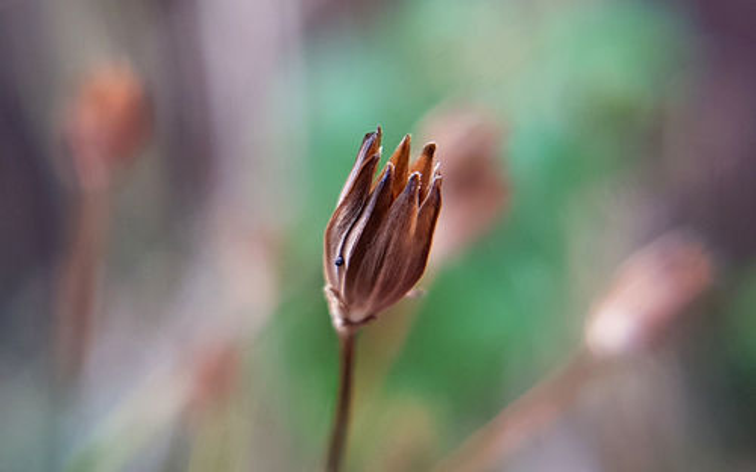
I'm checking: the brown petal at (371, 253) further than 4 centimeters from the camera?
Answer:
yep
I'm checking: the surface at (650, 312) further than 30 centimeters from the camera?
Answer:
nope
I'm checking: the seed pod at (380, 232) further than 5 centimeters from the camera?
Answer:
yep
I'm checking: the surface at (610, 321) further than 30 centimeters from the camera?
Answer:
nope
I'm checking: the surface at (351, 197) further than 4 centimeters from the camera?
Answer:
yep
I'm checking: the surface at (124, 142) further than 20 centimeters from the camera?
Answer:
nope
